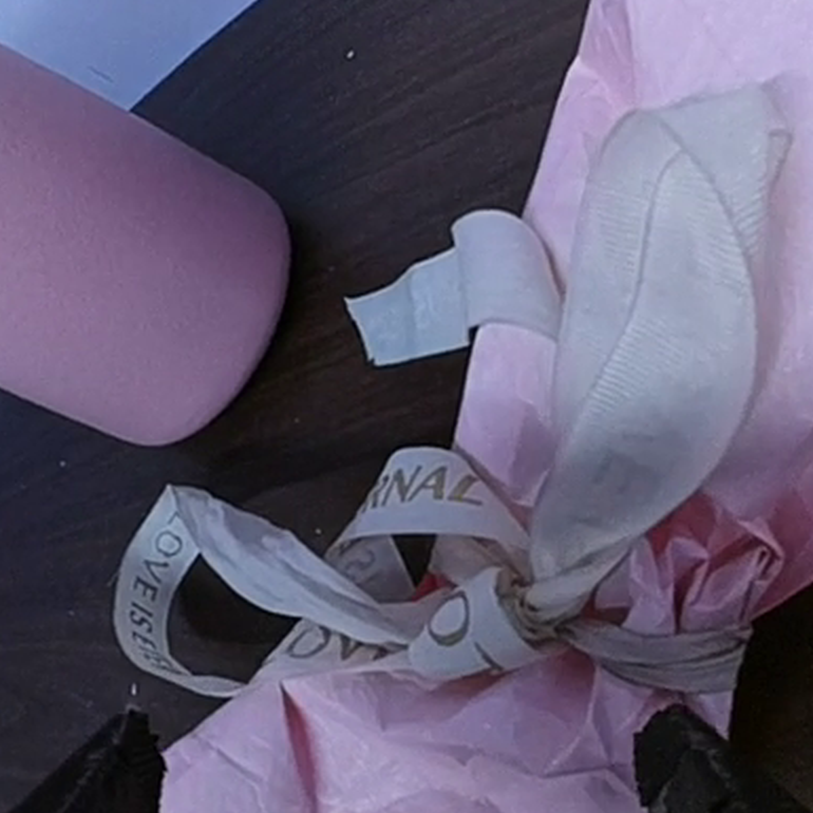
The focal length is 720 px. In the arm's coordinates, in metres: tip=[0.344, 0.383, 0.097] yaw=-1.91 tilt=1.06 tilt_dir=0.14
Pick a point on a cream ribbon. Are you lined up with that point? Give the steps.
Cream ribbon: at (547, 590)
Spot straight below the gripper: (625, 724)
Offset right in the image ≈ 0.006 m (measured parallel to the ground, though from here the point appears left of the landing spot)
Offset up in the image ≈ 0.028 m
Image right, in the arm's axes = (cos(yaw), sin(yaw)) = (cos(-1.91), sin(-1.91)) = (-0.333, -0.943)
Image up, in the arm's axes = (-sin(yaw), cos(yaw)) = (0.943, -0.333)
Move = offset right * image right + offset up * image up = 0.006 * (-0.333, -0.943) + 0.028 * (0.943, -0.333) = (0.024, -0.015) m
New position = tip + move = (0.344, 0.383) + (0.024, -0.015) = (0.368, 0.368) m
Distance to move = sqrt(0.024^2 + (-0.015)^2) = 0.028 m
Lined up (within 0.02 m)? 0.028 >= 0.02, so no
